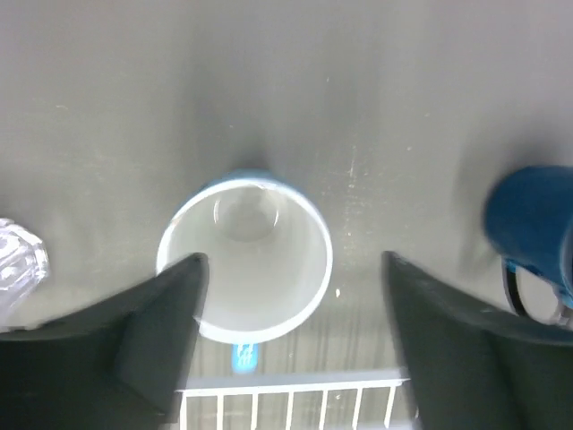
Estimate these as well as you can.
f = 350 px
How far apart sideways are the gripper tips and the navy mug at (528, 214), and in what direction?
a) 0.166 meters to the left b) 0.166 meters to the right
b
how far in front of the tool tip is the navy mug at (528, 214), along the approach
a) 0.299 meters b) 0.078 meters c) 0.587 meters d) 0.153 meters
b
